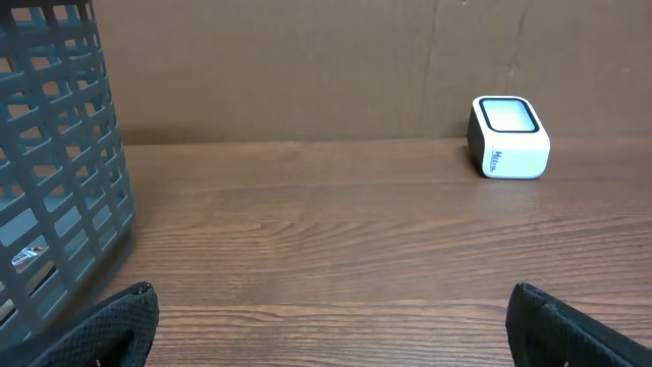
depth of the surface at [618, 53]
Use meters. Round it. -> Depth: 0.55 meters.
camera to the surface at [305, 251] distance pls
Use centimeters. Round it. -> The surface at [305, 251] sits about 36 centimeters away.
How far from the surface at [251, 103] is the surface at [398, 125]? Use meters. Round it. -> About 0.28 meters.
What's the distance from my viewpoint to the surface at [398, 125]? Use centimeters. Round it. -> 62 centimeters from the camera.
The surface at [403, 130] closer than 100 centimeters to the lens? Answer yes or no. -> yes
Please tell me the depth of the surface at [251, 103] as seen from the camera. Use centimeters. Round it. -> Roughly 61 centimeters.
